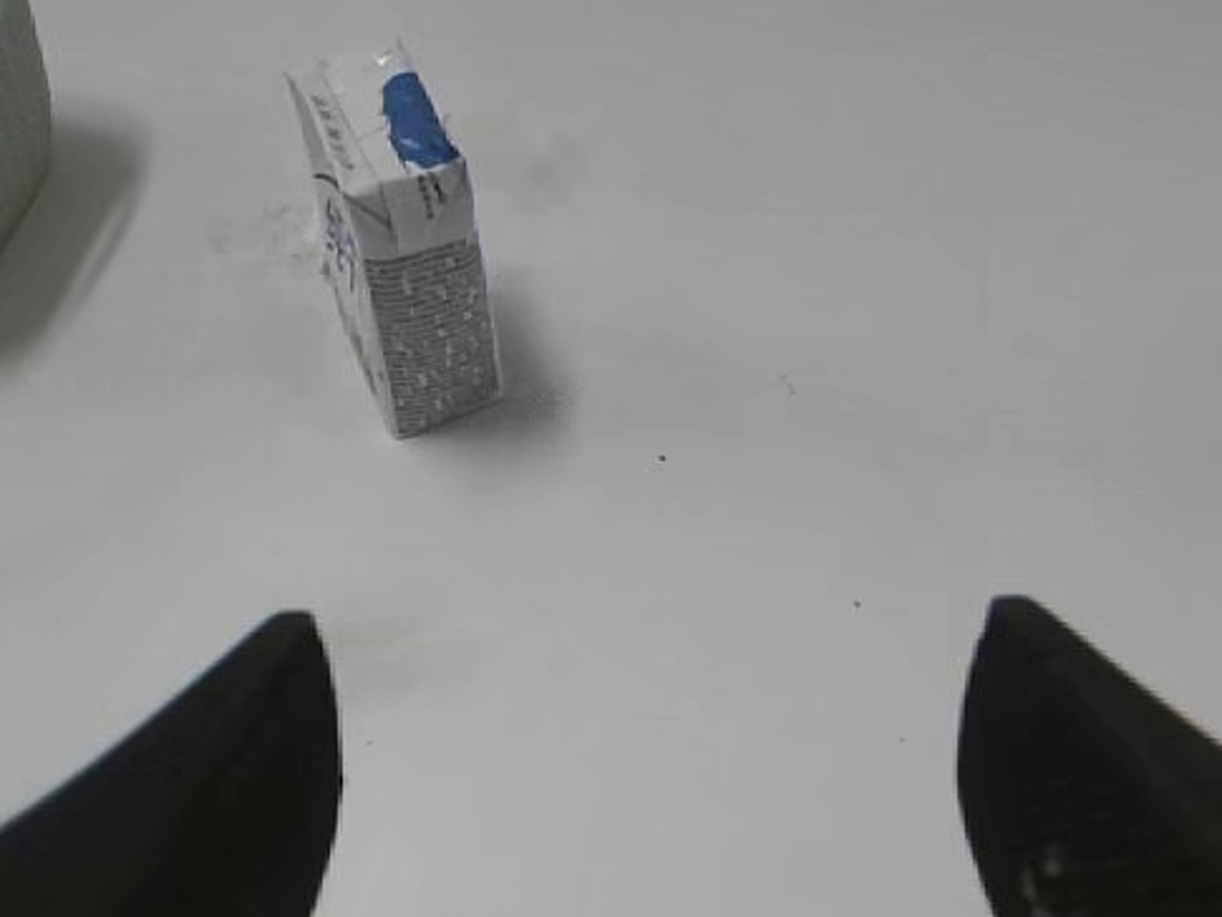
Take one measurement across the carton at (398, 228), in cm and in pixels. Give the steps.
True size ≈ 11.4 cm
Edge pixels: (365, 57), (436, 426)
Size in pixels = √((436 - 365)² + (426 - 57)²) = 376 px
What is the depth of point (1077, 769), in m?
0.10
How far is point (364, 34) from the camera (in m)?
0.54
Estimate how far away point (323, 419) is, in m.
0.41
